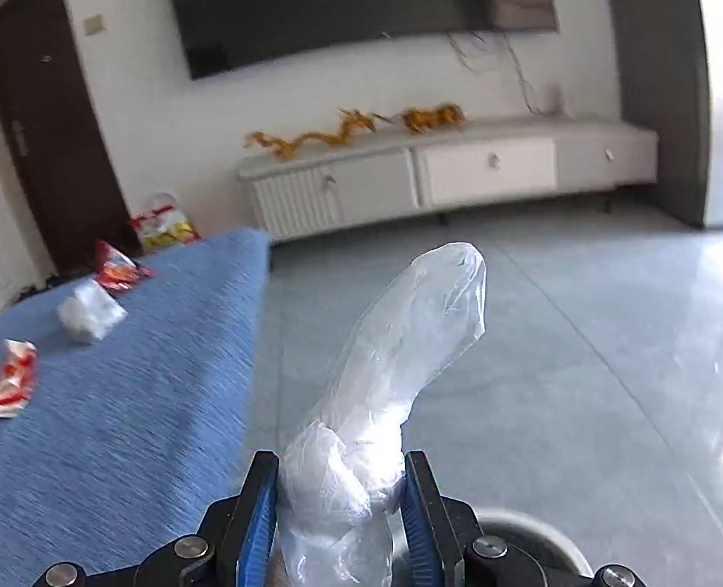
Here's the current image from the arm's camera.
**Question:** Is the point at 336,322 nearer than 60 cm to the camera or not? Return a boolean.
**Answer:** False

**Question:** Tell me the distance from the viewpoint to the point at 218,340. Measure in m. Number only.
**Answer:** 0.393

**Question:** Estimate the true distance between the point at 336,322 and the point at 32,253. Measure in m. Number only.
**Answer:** 2.280

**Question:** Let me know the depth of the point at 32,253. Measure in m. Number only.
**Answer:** 2.225

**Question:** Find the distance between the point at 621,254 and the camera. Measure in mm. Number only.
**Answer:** 1379

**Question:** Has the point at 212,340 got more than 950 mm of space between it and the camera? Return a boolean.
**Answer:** False

